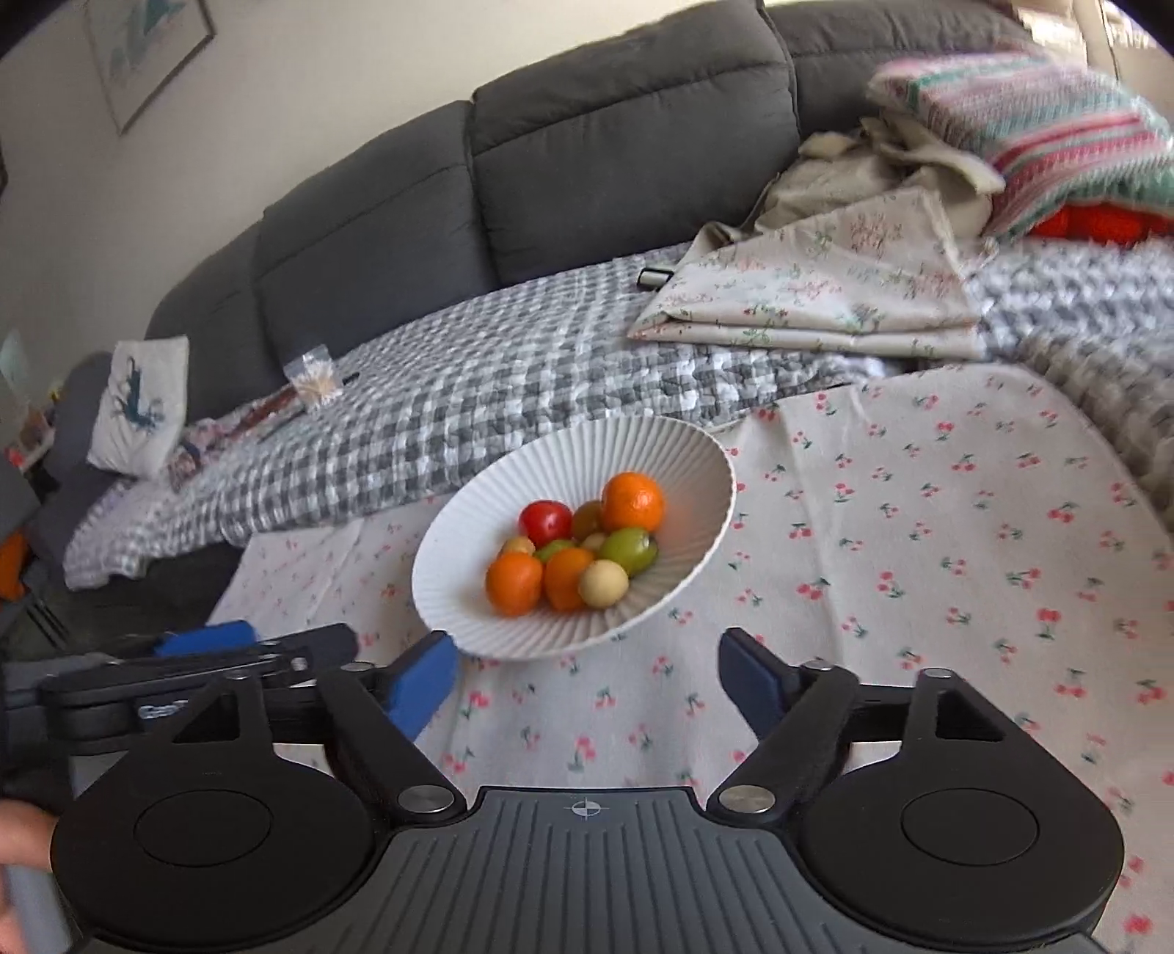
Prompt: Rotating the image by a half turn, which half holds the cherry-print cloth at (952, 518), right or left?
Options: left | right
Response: left

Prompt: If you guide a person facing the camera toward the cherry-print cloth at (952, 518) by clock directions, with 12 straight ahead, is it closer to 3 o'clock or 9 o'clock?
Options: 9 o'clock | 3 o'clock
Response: 9 o'clock

